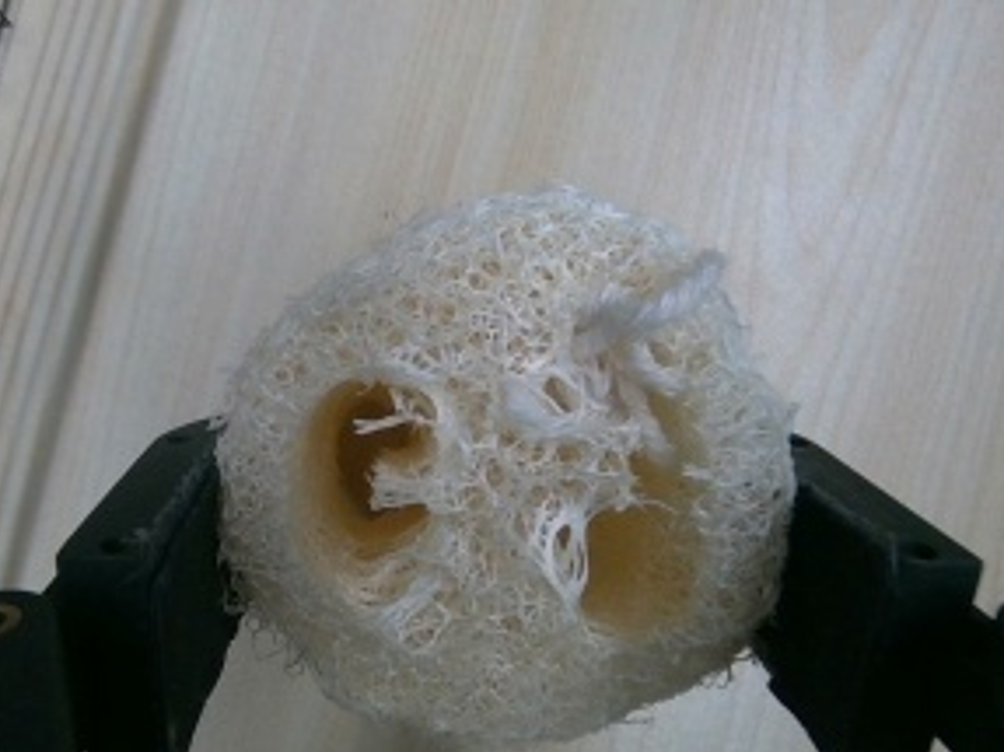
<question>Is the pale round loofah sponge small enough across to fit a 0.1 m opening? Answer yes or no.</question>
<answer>yes</answer>
